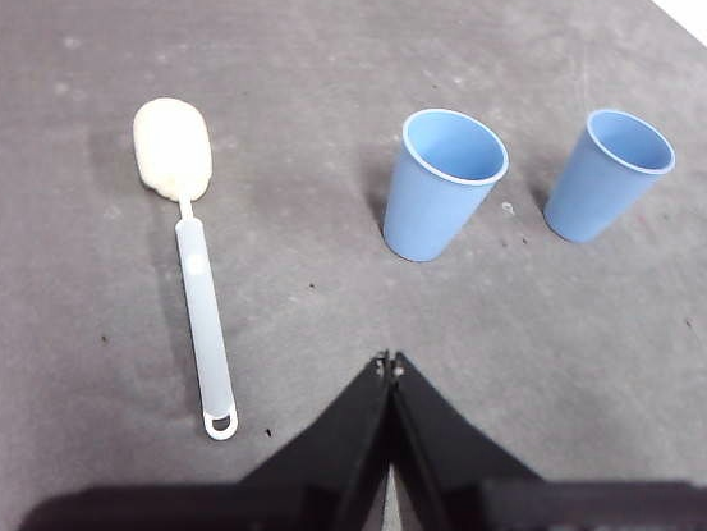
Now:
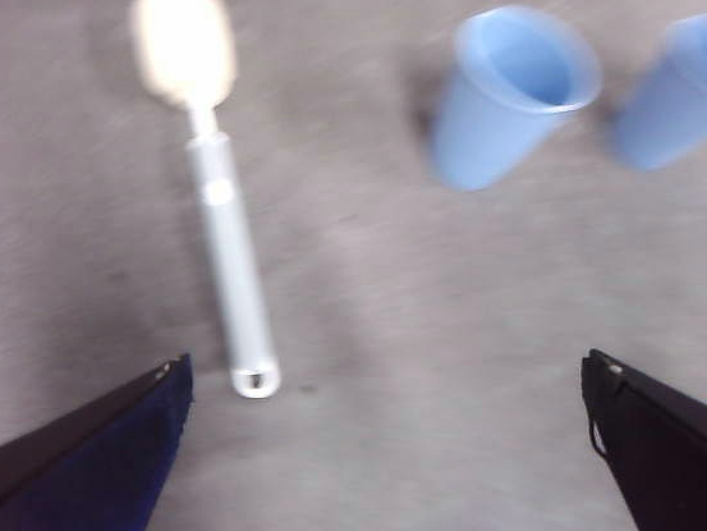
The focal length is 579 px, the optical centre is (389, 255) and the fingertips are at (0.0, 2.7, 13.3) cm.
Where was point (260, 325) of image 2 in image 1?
[225, 376]
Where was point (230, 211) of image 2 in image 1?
[204, 280]
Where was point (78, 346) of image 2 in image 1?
[64, 397]
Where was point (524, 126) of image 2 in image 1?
[455, 197]
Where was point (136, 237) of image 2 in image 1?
[121, 306]
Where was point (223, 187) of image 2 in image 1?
[198, 260]
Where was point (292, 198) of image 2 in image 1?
[261, 271]
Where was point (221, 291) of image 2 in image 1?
[193, 347]
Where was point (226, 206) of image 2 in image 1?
[201, 276]
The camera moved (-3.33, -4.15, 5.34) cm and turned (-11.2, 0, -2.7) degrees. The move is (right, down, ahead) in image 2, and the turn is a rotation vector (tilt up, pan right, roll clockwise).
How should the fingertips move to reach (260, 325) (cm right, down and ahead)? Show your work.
Same point in image 1: (225, 376)
Lens distortion: small
Without the rotation = (225, 376) rotated by (11.2, 0, 2.7) degrees = (225, 253)
Shift in y = 253 - 325 = -72 px
Pixels from centre = 253 - 255 = -2 px
Depth = (focal length · move down - pixels from centre · move ahead) / shift = (579 · (-4.15) - (-2) · 5.34) / (-72) = (-2402.85 - (-10.68)) / (-72) = -2392.17 / (-72) = 33.2 cm
Right of the camera = (x - centre x) · depth / focal length = (260 - 389) · 33.2 / 579 = -7.4 cm
Down from the camera = (y - centre y) · depth / focal length = (325 - 255) · 33.2 / 579 = 4.0 cm
From the fingertips = (right, down, depth) - fingertips = (-7.4, 4.0, 33.2) - (0.0, 2.7, 13.3) = (-7.4, 1.3, 19.9) cm
Is that point where the fingertips would close? no
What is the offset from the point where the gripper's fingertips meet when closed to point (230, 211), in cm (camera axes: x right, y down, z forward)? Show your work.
Same point in image 1: (204, 280)
Lens distortion: small
Without the rotation = (204, 280) rotated by (11.2, 0, 2.7) degrees = (203, 157)
Shift in y = 157 - 211 = -54 px
Pixels from centre = 157 - 255 = -98 px
Depth = (focal length · move down - pixels from centre · move ahead) / shift = (579 · (-4.15) - (-98) · 5.34) / (-54) = (-2402.85 - (-523.32)) / (-54) = -1879.53 / (-54) = 34.8 cm
Right of the camera = (x - centre x) · depth / focal length = (230 - 389) · 34.8 / 579 = -9.6 cm
Down from the camera = (y - centre y) · depth / focal length = (211 - 255) · 34.8 / 579 = -2.6 cm
From the fingertips = (right, down, depth) - fingertips = (-9.6, -2.6, 34.8) - (0.0, 2.7, 13.3) = (-9.6, -5.3, 21.5) cm
Is that point where the fingertips would close? no
